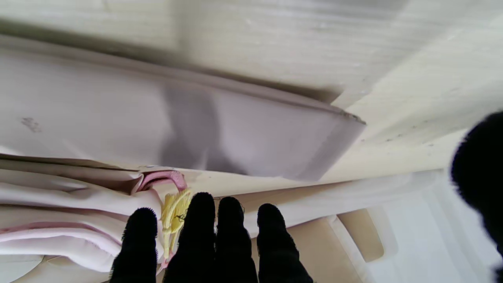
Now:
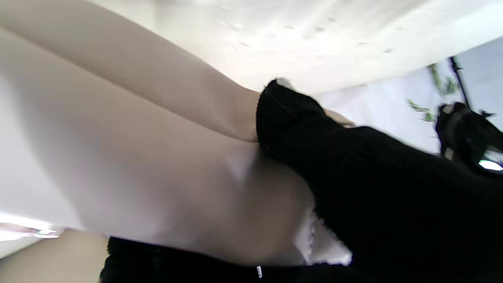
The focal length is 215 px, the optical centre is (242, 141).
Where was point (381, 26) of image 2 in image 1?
[450, 136]
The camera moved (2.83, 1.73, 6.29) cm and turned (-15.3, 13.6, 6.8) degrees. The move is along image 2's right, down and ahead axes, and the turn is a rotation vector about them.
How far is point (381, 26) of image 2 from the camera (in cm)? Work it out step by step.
Same point in image 1: (450, 136)
Lens distortion: small
Without the rotation = (450, 136) rotated by (15.3, -13.6, -6.8) degrees = (371, 63)
Shift in y = 63 - 26 = 37 px
Pixels from centre = 63 - 141 = -78 px
Depth = (focal length × move down - pixels from centre × move ahead) / shift = (215 × 1.73 - (-78) × 6.29) / 37 = (371.95 - (-490.62)) / 37 = 862.57 / 37 = 23.3 cm
